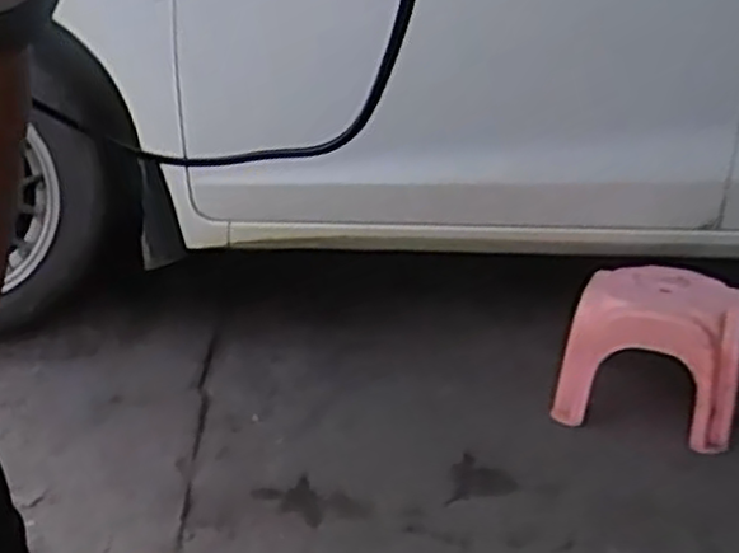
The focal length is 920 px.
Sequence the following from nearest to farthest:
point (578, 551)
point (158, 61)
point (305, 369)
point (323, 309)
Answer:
1. point (578, 551)
2. point (158, 61)
3. point (305, 369)
4. point (323, 309)

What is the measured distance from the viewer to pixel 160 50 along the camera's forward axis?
5.177 feet

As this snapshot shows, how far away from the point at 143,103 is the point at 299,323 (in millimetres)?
561

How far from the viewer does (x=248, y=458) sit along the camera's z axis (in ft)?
4.67

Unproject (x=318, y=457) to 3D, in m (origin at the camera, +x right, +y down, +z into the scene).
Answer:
(-0.081, 0.290, 1.454)

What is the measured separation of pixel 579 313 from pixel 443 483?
1.369ft

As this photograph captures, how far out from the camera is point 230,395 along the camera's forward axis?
1.64m

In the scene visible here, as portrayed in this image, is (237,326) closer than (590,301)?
No

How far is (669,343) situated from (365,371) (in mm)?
541

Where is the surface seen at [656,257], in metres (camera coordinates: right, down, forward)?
(0.592, -0.034, 2.026)

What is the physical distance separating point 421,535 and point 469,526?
0.08 metres

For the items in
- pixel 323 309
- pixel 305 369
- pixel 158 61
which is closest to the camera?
pixel 158 61

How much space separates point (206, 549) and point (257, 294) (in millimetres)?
841

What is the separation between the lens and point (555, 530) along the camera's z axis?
132.0 centimetres

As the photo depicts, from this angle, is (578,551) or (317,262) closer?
(578,551)

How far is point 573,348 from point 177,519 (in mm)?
716

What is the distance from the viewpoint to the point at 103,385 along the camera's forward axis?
160.7cm

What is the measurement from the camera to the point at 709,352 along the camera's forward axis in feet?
5.21

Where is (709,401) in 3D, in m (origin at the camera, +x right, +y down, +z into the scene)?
(0.556, 0.210, 1.591)

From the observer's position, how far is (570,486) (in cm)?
144.8

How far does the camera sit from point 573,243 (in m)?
2.15

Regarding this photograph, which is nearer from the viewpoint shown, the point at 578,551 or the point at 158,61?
the point at 578,551

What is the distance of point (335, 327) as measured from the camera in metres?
1.91
